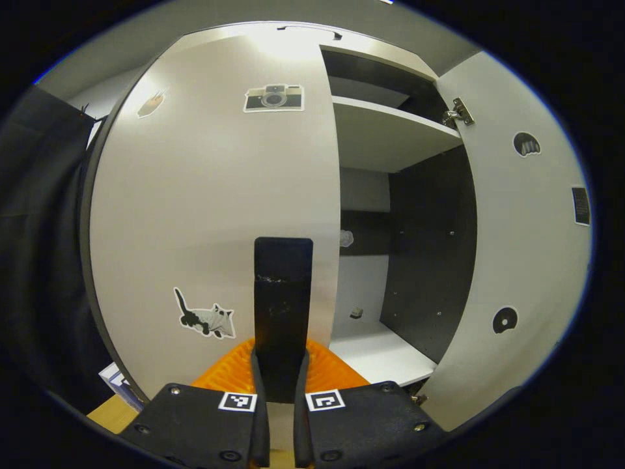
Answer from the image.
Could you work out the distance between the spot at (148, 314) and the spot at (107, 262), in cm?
7.0cm
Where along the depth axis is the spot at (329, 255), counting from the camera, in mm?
160mm
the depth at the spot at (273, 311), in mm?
110mm
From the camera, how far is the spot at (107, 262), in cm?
12.0cm
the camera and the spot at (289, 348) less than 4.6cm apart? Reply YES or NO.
NO
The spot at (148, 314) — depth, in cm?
13.0cm
